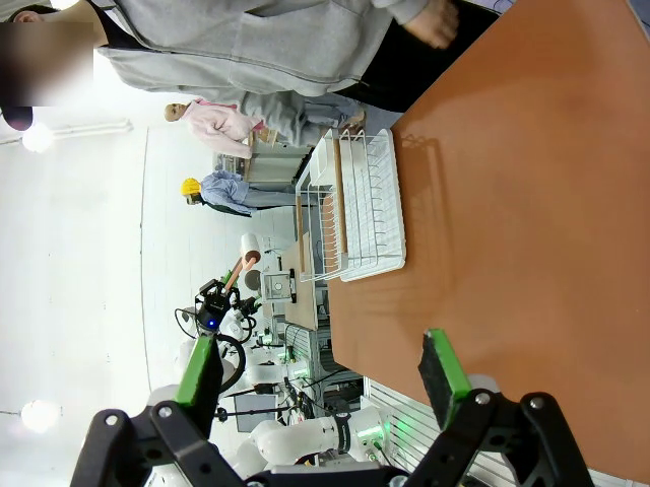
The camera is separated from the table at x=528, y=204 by 42.2 cm.
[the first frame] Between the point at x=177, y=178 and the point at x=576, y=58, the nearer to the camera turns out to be the point at x=576, y=58.
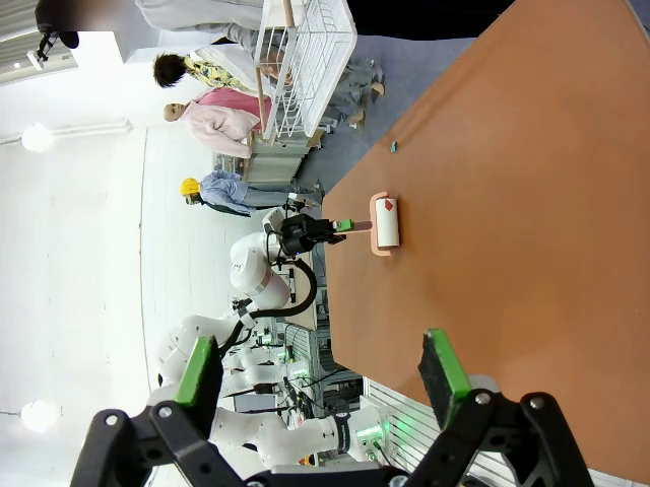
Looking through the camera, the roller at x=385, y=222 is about 76.7 cm away.
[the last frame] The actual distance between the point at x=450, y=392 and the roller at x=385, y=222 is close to 67.9 cm.
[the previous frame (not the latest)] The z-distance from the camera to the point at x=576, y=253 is 34.9 cm.
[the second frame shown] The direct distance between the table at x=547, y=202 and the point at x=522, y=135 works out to 9.9 cm.
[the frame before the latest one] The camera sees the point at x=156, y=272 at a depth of 360.6 cm.
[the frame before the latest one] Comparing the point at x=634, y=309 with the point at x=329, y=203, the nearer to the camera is the point at x=634, y=309.
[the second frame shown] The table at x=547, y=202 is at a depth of 38.8 cm.
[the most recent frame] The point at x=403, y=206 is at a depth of 76.2 cm.
